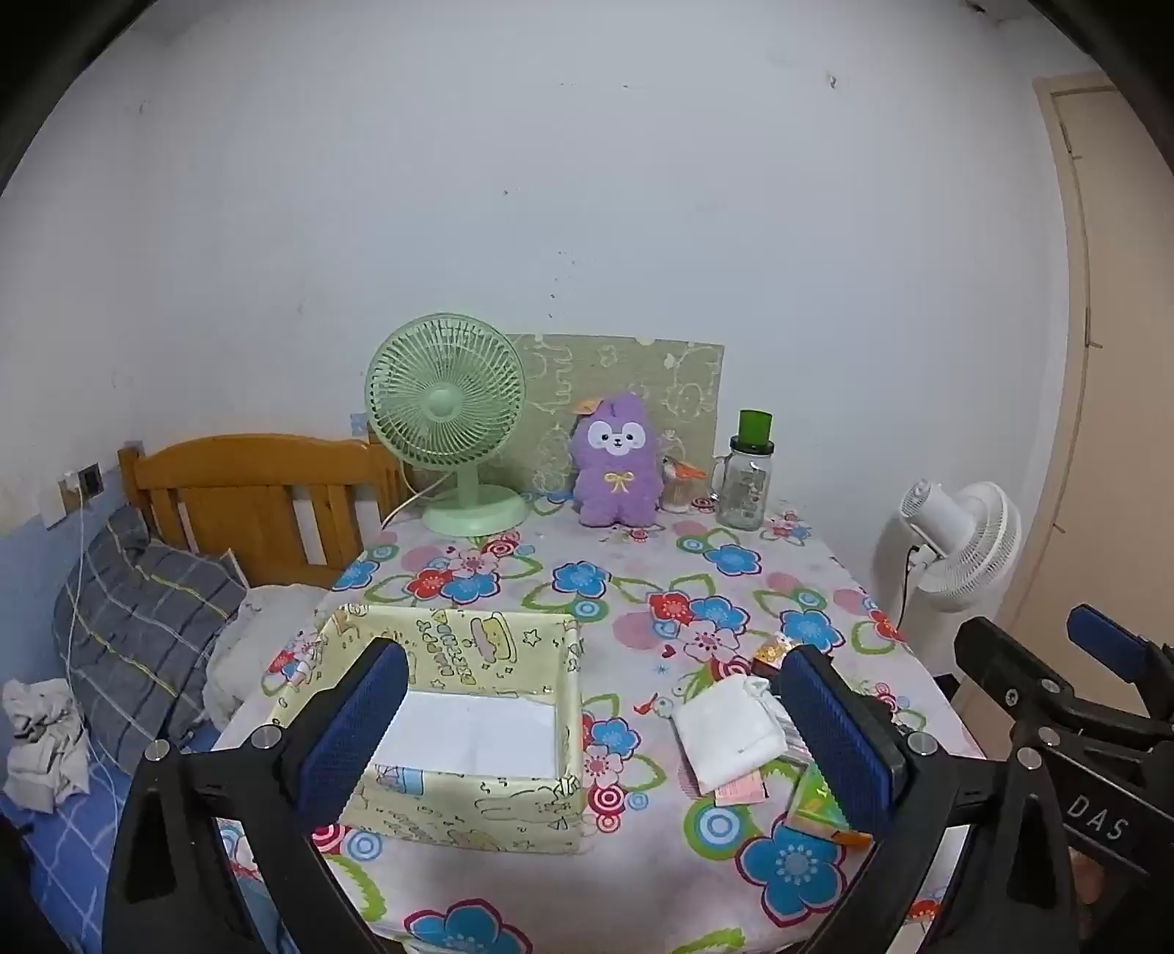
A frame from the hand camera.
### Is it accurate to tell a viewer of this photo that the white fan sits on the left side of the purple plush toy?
No.

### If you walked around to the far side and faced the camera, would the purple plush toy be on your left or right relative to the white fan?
Right.

